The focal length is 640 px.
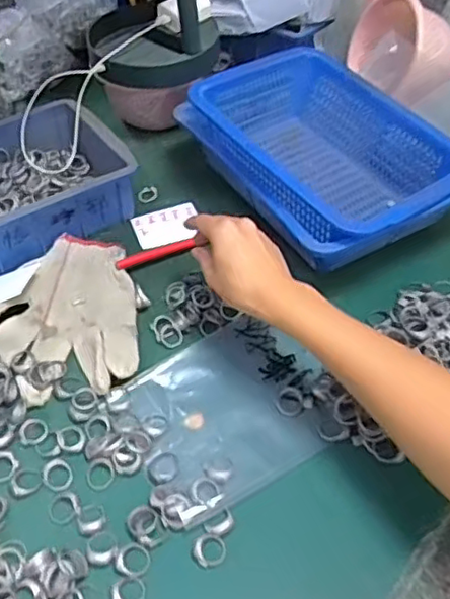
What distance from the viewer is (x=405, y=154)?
0.704 meters

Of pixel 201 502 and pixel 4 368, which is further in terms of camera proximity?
pixel 4 368

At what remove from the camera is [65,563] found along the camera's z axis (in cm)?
45.4

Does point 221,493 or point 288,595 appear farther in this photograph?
point 221,493

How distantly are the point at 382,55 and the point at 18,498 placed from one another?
69.8cm

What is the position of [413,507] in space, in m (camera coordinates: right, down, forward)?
(0.138, 0.152, 0.485)

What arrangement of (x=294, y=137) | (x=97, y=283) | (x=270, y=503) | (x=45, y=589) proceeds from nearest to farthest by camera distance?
(x=45, y=589), (x=270, y=503), (x=97, y=283), (x=294, y=137)

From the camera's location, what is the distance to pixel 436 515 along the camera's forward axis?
1.561ft

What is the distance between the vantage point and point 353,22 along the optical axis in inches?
35.75

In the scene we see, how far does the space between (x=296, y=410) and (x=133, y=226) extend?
0.946 ft

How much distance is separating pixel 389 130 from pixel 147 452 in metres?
0.444

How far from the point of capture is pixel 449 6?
2.061m

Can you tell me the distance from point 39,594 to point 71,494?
0.241 ft

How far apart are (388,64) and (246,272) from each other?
48.4 cm

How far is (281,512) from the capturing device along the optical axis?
0.486 meters

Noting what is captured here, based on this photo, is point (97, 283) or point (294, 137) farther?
point (294, 137)

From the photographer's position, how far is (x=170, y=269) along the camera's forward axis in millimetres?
676

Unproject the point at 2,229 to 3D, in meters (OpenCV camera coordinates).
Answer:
(-0.222, -0.070, 0.633)

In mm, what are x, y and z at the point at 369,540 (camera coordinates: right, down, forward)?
(103, 172, 474)

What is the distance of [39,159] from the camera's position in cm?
77.1

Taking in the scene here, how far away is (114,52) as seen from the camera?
753 millimetres

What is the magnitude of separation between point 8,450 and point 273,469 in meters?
0.210

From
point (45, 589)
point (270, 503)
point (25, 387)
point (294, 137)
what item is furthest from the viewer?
point (294, 137)
